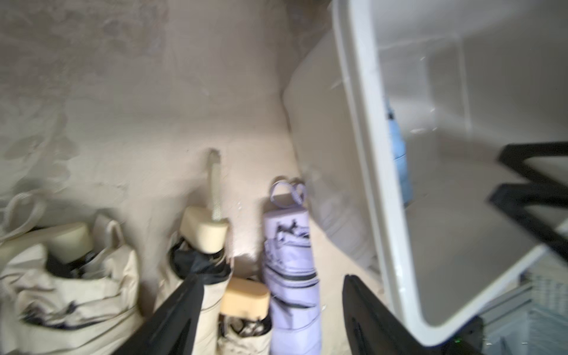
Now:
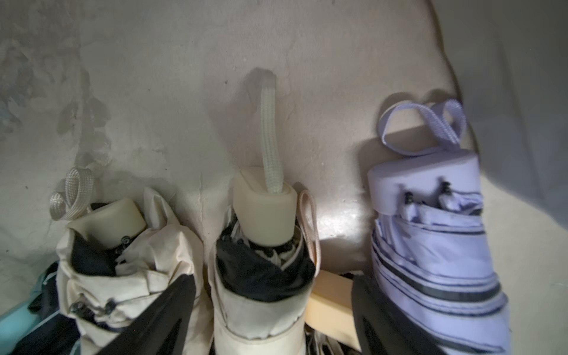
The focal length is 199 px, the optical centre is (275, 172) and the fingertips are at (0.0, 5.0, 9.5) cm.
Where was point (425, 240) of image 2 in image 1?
[285, 249]
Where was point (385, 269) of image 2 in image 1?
[268, 269]
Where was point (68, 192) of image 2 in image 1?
[7, 213]
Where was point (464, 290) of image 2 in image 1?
[300, 274]
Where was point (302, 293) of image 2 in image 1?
[225, 280]
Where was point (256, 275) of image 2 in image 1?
[202, 268]
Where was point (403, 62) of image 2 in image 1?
[282, 162]
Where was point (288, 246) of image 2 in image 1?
[218, 254]
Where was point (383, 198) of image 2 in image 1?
[269, 229]
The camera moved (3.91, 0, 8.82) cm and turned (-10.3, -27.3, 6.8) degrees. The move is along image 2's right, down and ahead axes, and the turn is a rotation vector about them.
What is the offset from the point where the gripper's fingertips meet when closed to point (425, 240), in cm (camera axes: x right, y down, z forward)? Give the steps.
Same point in image 1: (285, 249)
Lens distortion: small, but non-square pixels can throw off triangulation
Estimated depth ~ 9.9 cm
Right of the camera ~ 7.6 cm
Down from the camera ~ 3.2 cm
From the fingertips = (right, down, depth) - fingertips = (7.6, 3.2, 9.9) - (0.0, 5.0, 9.5) = (7.6, -1.8, 0.4) cm
Between the fingers? no
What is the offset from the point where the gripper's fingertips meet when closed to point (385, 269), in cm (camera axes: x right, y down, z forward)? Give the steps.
Same point in image 1: (268, 269)
Lens distortion: small, but non-square pixels can throw off triangulation
Estimated depth ~ 11.8 cm
Right of the camera ~ 6.6 cm
Down from the camera ~ 5.4 cm
From the fingertips = (right, down, depth) - fingertips = (6.6, 5.4, 11.8) - (0.0, 5.0, 9.5) = (6.6, 0.4, 2.3) cm
Between the fingers? no
